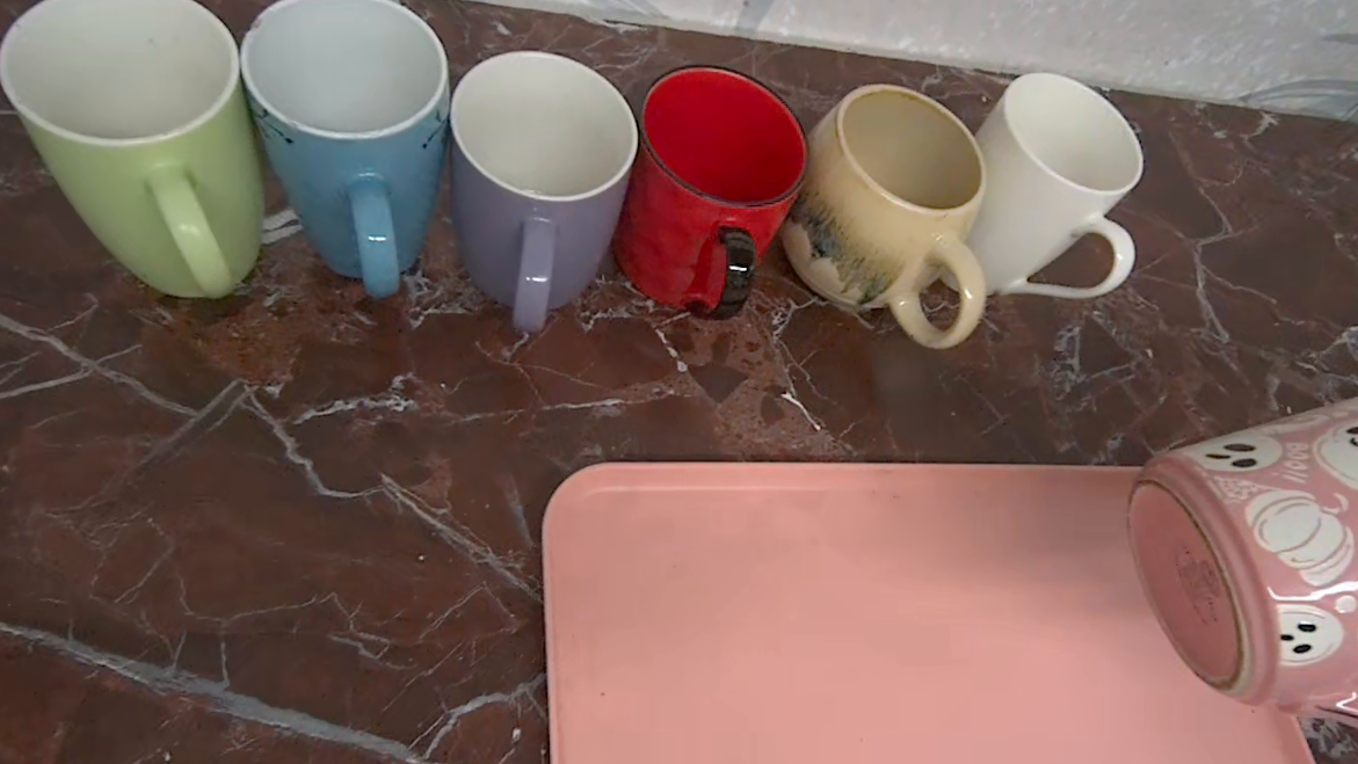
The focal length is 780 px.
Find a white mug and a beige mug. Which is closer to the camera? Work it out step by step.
White mug: pixel (1090, 169), depth ≈ 44.1 cm
Beige mug: pixel (881, 218), depth ≈ 39.1 cm
Comparison: 39.1 < 44.1
Closer to the camera: beige mug
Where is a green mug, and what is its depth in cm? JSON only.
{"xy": [116, 64], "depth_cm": 32.9}
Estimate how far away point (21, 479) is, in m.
0.327
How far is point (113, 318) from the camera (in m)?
0.366
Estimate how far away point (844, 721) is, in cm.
35.6
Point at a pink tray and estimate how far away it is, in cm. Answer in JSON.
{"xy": [873, 686], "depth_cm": 36.7}
